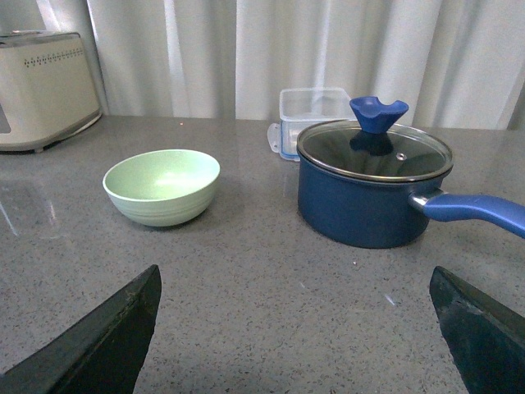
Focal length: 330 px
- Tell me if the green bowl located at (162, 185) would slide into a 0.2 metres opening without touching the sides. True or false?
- True
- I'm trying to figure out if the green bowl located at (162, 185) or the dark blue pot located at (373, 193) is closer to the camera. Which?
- The dark blue pot
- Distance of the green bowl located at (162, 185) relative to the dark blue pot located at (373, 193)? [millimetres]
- 275 millimetres
